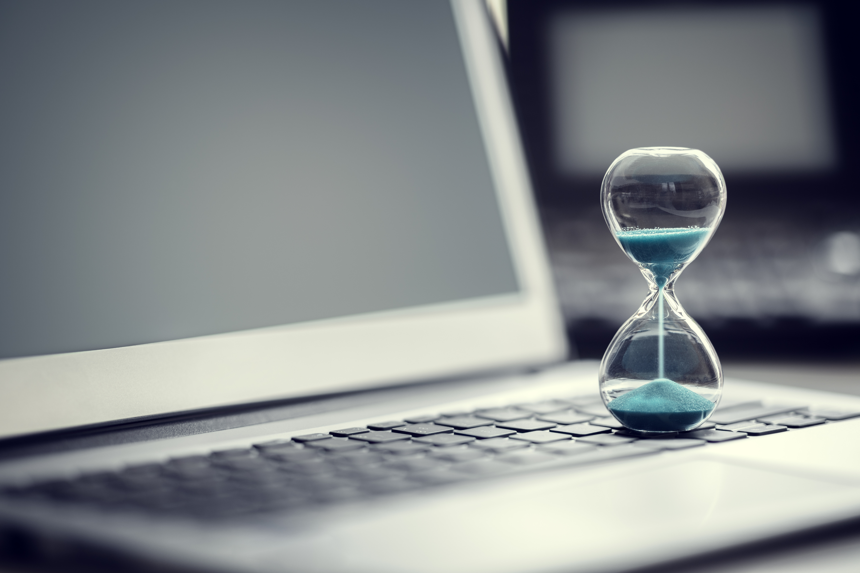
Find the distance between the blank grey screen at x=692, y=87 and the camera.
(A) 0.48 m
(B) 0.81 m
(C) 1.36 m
C

